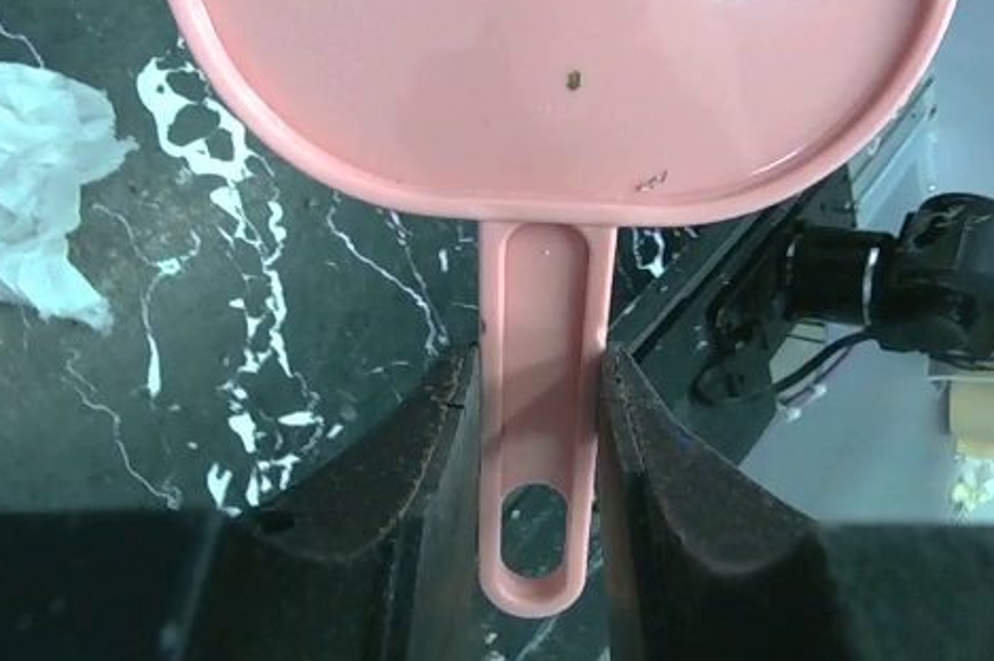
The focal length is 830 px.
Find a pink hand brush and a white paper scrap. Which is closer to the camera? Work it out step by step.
Pink hand brush: pixel (562, 45), depth: about 12.5 cm
White paper scrap: pixel (26, 183), depth: about 20.4 cm
Compare the depths: 12.5 < 20.4
Closer to the camera: pink hand brush
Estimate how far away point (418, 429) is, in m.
0.101
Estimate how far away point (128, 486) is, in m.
0.246
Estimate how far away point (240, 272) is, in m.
0.267
